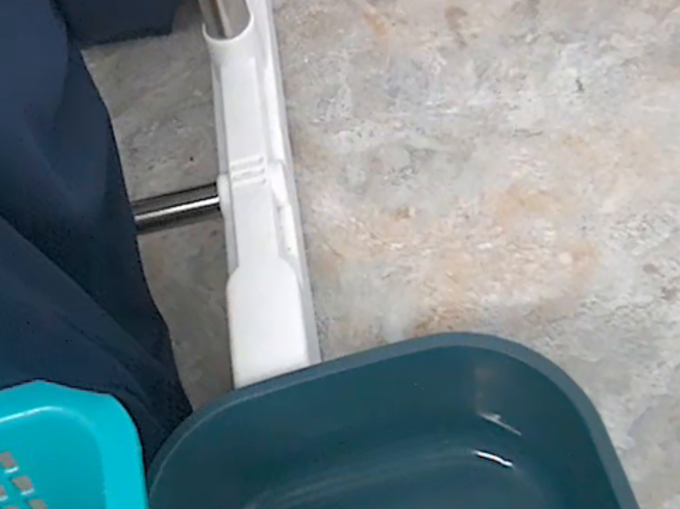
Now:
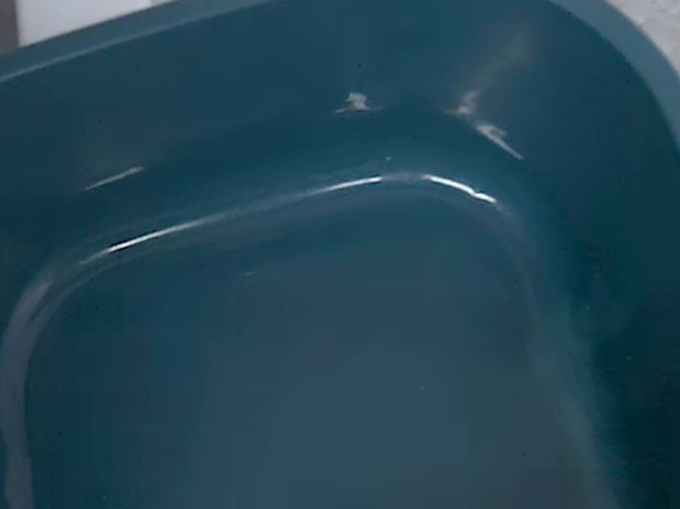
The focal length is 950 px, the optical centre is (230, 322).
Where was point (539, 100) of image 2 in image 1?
[530, 409]
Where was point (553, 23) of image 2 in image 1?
[530, 374]
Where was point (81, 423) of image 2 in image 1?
out of view
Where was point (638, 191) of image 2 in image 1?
[583, 459]
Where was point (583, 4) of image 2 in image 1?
[543, 362]
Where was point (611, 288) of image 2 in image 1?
out of view
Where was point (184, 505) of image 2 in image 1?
out of view
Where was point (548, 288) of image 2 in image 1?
out of view
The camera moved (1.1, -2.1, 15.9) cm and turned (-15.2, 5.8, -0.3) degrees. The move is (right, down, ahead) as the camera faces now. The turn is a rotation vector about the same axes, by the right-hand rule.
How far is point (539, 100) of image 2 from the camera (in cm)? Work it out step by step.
Same point in image 1: (530, 409)
Lens distortion: small, but non-square pixels can throw off triangulation
Depth by eye ≈ 19.5 cm
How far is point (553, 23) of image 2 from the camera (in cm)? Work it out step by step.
Same point in image 1: (530, 374)
Lens distortion: small, but non-square pixels can throw off triangulation
Depth by eye ≈ 17.7 cm
